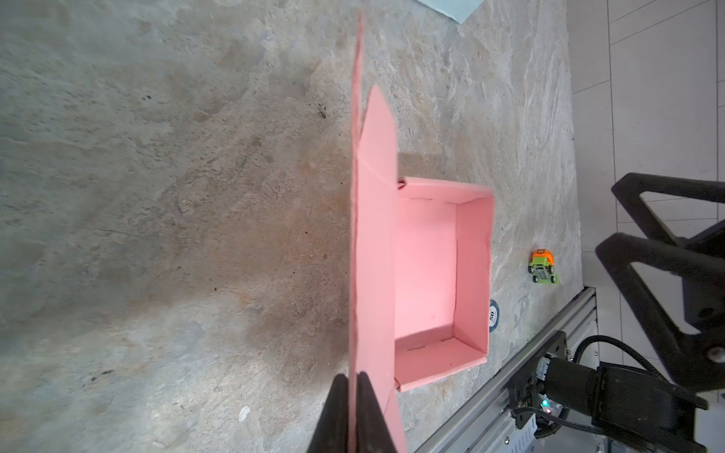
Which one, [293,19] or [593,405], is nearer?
[293,19]

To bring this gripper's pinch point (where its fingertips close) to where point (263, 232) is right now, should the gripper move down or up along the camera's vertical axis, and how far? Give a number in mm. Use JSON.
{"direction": "up", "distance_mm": 57}

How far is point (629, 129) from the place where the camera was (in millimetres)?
509

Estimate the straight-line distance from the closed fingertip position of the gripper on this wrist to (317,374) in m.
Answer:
0.125

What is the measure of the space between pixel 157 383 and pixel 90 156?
0.124 metres

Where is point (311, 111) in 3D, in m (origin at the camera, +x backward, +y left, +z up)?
(-0.203, 0.031, 0.097)

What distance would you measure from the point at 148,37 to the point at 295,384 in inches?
9.17

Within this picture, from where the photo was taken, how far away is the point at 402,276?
9.92 inches

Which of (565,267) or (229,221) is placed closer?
(229,221)

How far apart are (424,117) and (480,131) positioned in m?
0.112

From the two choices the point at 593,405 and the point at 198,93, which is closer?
the point at 198,93

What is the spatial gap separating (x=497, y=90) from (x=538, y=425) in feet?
1.668

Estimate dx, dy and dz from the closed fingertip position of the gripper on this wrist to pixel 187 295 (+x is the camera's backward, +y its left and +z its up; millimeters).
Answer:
(-64, 100, 19)

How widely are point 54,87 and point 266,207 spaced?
116 millimetres

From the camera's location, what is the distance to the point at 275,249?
0.187m

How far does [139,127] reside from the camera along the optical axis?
14.5 cm

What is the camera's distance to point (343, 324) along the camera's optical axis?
220 mm

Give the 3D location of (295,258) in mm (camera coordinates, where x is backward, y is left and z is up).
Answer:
(-196, 42, -13)

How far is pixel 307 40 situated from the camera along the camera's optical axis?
201mm

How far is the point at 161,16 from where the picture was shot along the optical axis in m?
0.150

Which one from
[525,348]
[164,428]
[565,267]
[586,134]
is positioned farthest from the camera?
[586,134]

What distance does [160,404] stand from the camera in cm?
15.0

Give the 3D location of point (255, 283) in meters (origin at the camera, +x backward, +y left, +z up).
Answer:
(-0.180, 0.067, -0.028)

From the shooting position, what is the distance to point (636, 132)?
50.3 centimetres

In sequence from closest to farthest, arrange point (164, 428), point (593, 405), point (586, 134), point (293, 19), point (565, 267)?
point (164, 428), point (293, 19), point (593, 405), point (565, 267), point (586, 134)

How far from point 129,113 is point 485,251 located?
304 millimetres

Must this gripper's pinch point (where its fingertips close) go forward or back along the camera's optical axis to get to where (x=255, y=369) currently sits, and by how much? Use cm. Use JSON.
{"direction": "forward", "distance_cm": 8.6}
